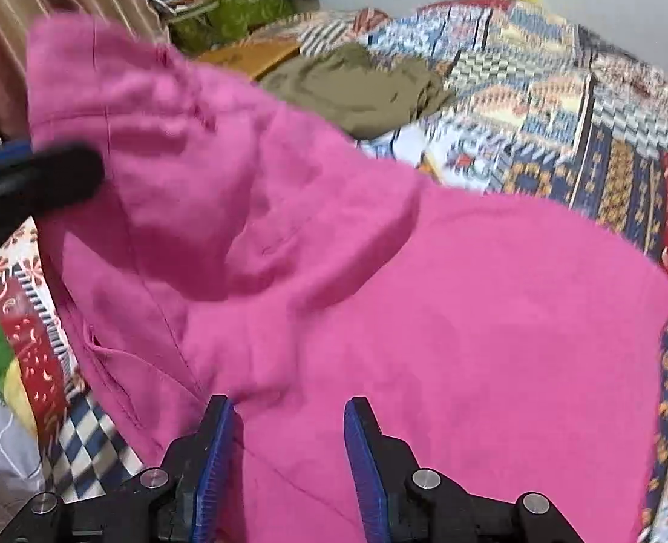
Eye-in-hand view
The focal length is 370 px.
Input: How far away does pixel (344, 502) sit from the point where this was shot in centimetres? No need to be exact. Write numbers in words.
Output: ten centimetres
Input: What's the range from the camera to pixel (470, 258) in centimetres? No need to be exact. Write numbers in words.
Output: eighteen centimetres
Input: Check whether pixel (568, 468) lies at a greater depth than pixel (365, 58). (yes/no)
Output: no
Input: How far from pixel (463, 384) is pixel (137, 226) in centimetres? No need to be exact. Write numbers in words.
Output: thirteen centimetres
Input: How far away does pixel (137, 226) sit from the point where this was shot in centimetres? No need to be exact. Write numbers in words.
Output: eleven centimetres
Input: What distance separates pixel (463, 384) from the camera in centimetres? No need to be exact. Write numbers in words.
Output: thirteen centimetres
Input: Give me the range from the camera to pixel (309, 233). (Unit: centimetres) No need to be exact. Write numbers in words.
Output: seventeen centimetres
